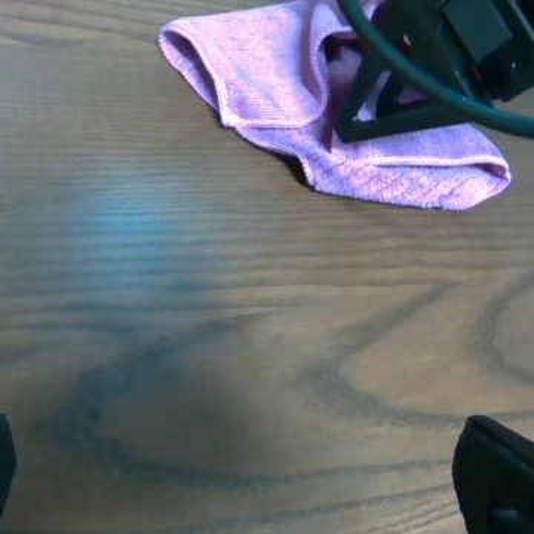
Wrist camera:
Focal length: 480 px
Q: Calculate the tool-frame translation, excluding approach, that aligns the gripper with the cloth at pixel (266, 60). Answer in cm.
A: right by 2.3 centimeters; up by 5.7 centimeters
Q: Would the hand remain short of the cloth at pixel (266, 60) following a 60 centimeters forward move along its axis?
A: no
